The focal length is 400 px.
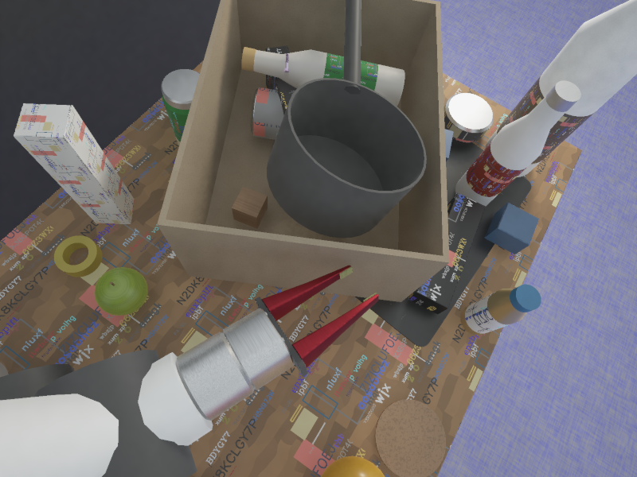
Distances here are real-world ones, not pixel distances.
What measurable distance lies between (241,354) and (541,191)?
57.6cm

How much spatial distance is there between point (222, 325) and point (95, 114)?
1.748 ft

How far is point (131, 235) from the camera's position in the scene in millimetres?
572

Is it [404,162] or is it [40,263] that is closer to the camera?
[404,162]

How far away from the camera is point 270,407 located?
1.657 feet

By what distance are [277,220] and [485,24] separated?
1.906 m

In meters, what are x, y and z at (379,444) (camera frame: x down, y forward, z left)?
(0.255, 0.499, -0.075)

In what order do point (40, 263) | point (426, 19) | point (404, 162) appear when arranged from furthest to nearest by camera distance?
point (426, 19) → point (40, 263) → point (404, 162)

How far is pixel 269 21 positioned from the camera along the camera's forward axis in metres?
0.626

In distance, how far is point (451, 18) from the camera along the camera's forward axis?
1946 millimetres

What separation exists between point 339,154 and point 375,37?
225 mm

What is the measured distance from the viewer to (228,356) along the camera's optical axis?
0.355m

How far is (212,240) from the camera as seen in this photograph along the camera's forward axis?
42.5 cm

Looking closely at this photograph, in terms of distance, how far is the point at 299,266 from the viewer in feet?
1.561

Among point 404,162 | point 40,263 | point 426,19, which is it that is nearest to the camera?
point 404,162

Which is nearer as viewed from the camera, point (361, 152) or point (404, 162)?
point (404, 162)

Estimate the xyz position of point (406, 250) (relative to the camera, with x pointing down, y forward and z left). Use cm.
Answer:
(1.6, 55.9, -12.2)

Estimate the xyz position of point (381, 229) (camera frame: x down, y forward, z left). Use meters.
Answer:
(-0.014, 0.613, -0.096)

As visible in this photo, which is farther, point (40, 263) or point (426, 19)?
point (426, 19)

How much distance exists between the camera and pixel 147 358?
35.8cm

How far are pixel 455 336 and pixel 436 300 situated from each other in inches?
2.73

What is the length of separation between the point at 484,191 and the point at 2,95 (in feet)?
2.434

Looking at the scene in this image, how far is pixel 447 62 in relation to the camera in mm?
1828
